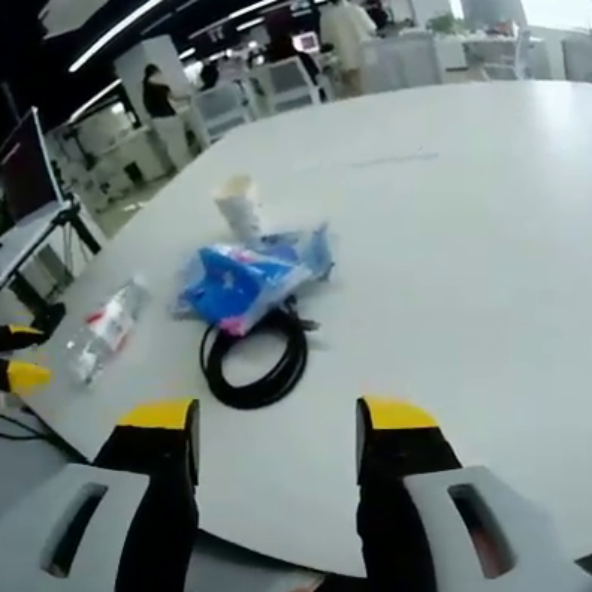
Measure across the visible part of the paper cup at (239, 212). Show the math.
Actual span: about 4.9 cm
Opposite edges: (226, 219), (259, 203)
Span in pixels = sqrt((259 - 226)^2 + (219 - 203)^2) = 37 px
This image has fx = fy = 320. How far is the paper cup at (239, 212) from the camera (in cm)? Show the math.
Distance from the camera = focal length * actual span / span in pixels = 320 * 4.9 / 37 = 42.4 cm
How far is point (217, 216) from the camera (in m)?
0.583
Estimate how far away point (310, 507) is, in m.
0.165
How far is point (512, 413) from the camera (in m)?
0.156
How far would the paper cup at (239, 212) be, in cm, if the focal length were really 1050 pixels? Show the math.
Distance from the camera = focal length * actual span / span in pixels = 1050 * 4.9 / 37 = 139.1 cm
